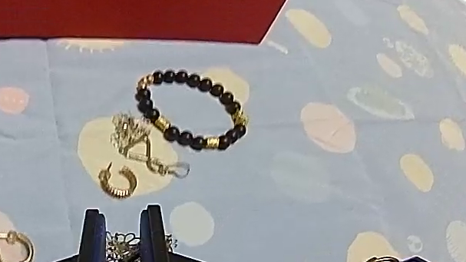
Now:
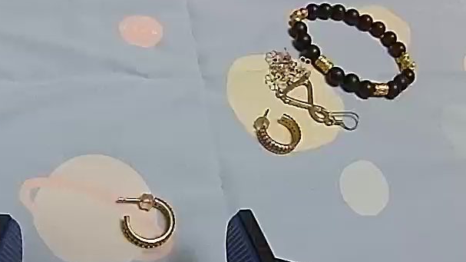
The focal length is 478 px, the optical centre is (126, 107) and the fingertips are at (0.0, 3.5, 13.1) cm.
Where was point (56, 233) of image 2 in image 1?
out of view
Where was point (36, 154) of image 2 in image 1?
out of view
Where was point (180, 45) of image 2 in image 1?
[42, 111]
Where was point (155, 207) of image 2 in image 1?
[18, 241]
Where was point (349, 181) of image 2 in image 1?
[178, 219]
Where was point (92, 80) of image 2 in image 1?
out of view
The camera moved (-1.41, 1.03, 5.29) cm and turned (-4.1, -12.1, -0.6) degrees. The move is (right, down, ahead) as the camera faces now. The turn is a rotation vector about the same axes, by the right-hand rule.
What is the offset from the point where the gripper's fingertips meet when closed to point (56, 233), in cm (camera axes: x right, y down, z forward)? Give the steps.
In image 1: out of view, so can't triangulate
Estimated depth: about 15.0 cm
Right of the camera: about -2.3 cm
Down from the camera: about 4.1 cm
Offset = (right, down, depth) - fingertips = (-2.3, 4.1, 15.0) - (0.0, 3.5, 13.1) = (-2.3, 0.6, 1.9) cm
Would the fingertips close on that exact spot? no
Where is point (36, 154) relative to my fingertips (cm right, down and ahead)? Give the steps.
In image 1: out of view, so can't triangulate
Estimated depth: about 16.7 cm
Right of the camera = (x - centre x) * depth / focal length = (36 - 126) * 16.7 / 478 = -3.1 cm
Down from the camera = (y - centre y) * depth / focal length = (154 - 107) * 16.7 / 478 = 1.6 cm
Offset = (right, down, depth) - fingertips = (-3.1, 1.6, 16.7) - (0.0, 3.5, 13.1) = (-3.1, -1.9, 3.6) cm
Would the fingertips close on that exact spot? no
